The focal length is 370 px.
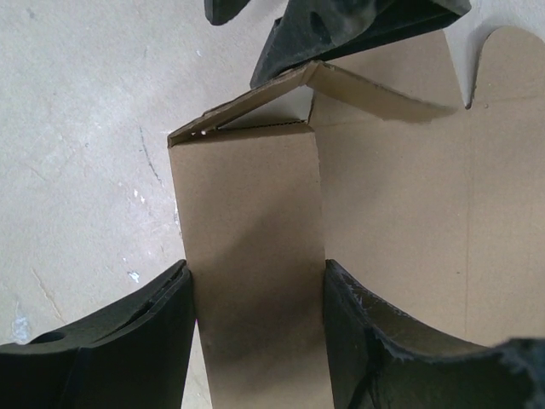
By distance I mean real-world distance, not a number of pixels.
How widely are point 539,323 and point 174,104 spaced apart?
26.5 cm

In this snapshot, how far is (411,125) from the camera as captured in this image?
205 mm

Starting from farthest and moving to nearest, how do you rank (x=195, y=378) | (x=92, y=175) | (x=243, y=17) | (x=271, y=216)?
(x=195, y=378) → (x=92, y=175) → (x=243, y=17) → (x=271, y=216)

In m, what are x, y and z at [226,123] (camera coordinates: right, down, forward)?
(-0.018, -0.031, 0.140)

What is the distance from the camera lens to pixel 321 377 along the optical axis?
141 mm

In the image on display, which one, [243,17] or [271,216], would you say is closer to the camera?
[271,216]

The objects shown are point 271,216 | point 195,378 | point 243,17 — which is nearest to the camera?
point 271,216

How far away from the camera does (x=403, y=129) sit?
206mm

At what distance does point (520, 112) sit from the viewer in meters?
0.202

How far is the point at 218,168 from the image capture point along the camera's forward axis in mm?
124

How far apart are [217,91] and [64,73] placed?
8.5 centimetres

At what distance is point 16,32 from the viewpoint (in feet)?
0.654

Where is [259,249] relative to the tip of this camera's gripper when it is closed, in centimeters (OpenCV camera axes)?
(0.0, -1.1, -1.8)

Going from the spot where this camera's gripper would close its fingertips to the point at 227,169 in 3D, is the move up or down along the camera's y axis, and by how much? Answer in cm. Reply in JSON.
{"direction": "up", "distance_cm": 3.8}

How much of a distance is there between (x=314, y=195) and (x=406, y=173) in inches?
4.20

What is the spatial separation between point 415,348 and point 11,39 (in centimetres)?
24.4

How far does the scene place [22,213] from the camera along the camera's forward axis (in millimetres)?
223

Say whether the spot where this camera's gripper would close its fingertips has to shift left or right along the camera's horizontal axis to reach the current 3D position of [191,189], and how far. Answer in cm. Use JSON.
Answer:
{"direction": "left", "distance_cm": 2.3}

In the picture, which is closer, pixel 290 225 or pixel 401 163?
pixel 290 225

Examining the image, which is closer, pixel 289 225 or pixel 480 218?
pixel 289 225

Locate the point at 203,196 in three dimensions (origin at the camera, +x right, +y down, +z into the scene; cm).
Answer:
(-2.4, -0.3, 12.5)

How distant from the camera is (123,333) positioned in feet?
0.249

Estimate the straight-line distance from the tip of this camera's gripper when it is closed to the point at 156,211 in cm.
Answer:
10.0

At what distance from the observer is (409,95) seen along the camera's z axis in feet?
0.658

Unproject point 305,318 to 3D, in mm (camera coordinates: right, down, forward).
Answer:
(12, 42, 136)

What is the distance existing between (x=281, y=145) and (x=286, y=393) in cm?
9.6
